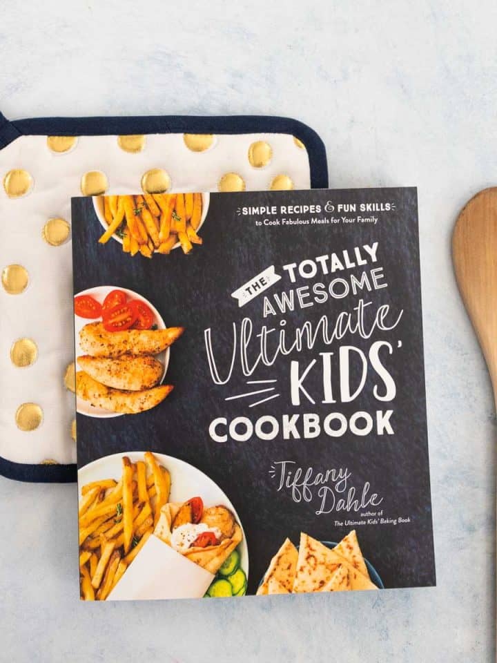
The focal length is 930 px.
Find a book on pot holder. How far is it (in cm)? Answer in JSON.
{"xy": [251, 395], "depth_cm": 53.3}
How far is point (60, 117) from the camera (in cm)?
56.1
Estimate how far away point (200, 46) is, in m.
0.570
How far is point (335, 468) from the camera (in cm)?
53.3
